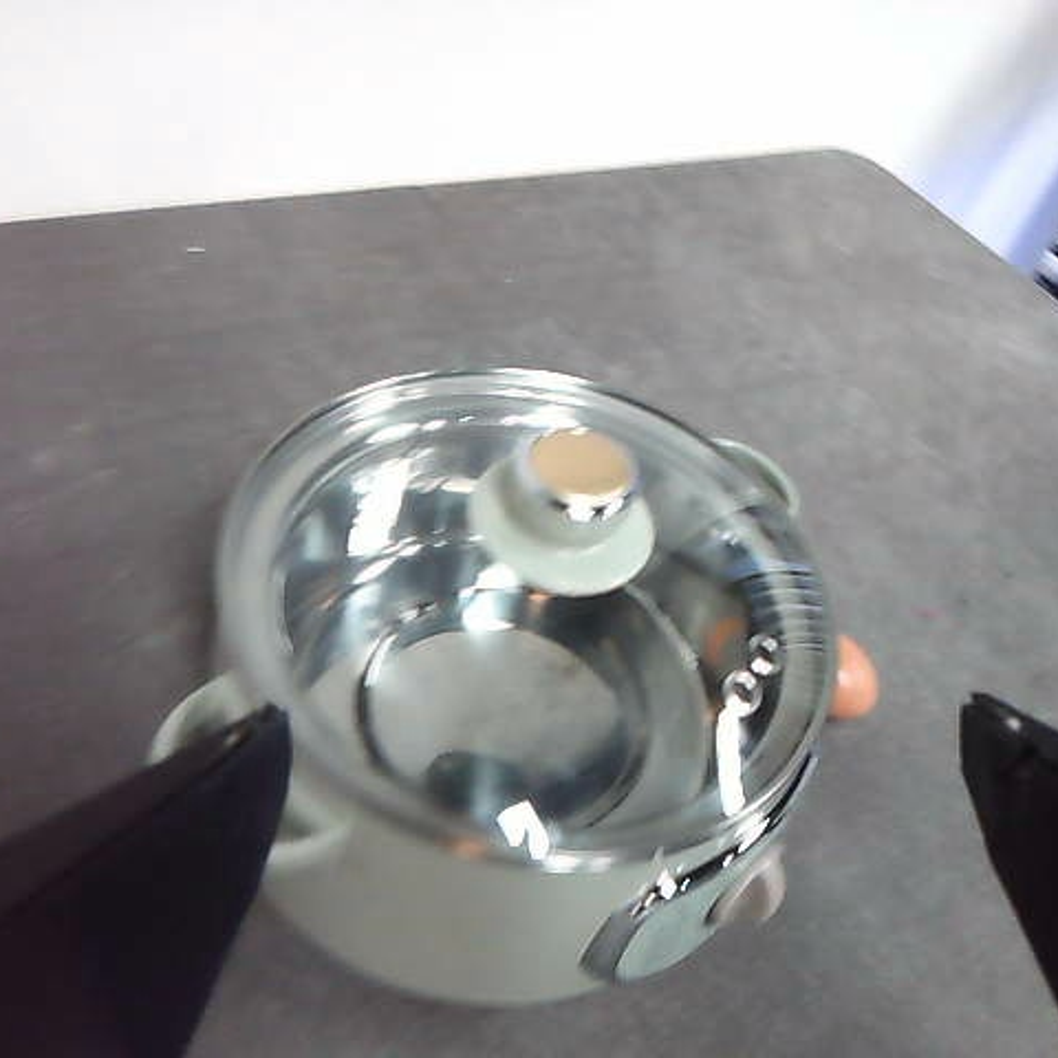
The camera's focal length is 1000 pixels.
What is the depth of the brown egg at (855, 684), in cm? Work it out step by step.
Physical size: about 3.9 cm
Endpoints: (852, 717), (860, 647)
Size in pixels = sqrt((860 - 852)^2 + (717 - 647)^2) = 70 px
Distance from the camera = focal length * physical size / size in pixels = 1000 * 3.9 / 70 = 55.7 cm
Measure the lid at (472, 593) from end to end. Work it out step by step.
Physical size: about 23.7 cm
Endpoints: (237, 495), (812, 735)
Size in pixels = sqrt((812 - 237)^2 + (735 - 495)^2) = 623 px
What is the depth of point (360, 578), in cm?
44.2
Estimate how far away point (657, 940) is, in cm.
35.6
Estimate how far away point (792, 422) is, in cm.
74.5
